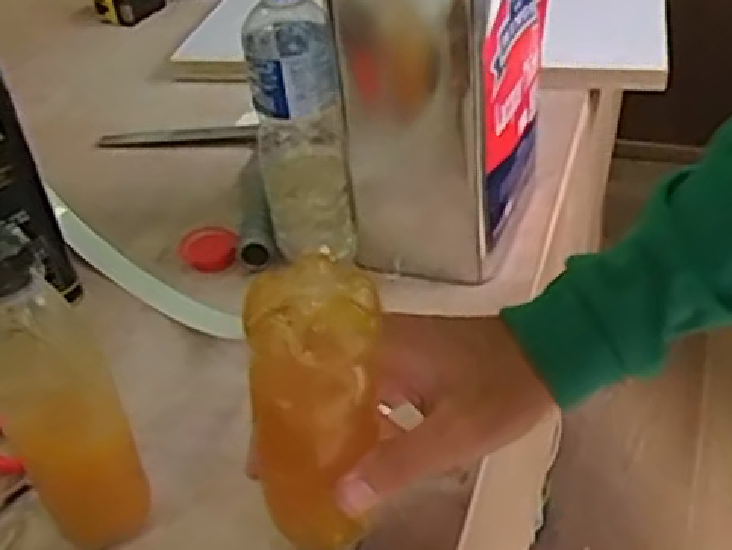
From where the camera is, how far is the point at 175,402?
55.9 cm

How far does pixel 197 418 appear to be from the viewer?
0.548 metres

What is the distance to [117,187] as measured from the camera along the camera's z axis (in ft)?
2.533

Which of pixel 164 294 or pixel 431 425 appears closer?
pixel 431 425

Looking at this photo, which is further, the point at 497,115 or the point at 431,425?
the point at 497,115

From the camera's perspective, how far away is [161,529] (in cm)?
49.0

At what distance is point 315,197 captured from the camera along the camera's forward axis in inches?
25.29

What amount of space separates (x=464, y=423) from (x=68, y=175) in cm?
51.8

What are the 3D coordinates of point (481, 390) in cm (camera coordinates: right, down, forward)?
(5.0, 4.9, 38.9)

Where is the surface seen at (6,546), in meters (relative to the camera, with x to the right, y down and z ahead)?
(-0.190, 0.144, 0.490)

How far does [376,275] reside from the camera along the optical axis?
644mm

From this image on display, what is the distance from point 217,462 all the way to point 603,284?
0.253 m

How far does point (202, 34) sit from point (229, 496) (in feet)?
1.818

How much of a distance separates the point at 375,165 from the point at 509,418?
1.168ft

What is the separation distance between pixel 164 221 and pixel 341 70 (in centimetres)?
20.8

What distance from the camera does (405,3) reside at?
0.737 m

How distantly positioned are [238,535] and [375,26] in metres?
0.428

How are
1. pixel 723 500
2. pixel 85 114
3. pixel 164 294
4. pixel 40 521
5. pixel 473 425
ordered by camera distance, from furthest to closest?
pixel 723 500, pixel 85 114, pixel 164 294, pixel 40 521, pixel 473 425

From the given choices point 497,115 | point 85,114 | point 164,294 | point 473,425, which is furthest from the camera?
point 85,114

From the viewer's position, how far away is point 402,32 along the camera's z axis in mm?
742

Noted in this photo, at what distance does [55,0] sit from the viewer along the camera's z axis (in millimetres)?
1080

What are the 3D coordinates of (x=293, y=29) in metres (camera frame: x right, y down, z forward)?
(-0.045, -0.154, 0.585)

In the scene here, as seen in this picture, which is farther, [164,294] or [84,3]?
[84,3]
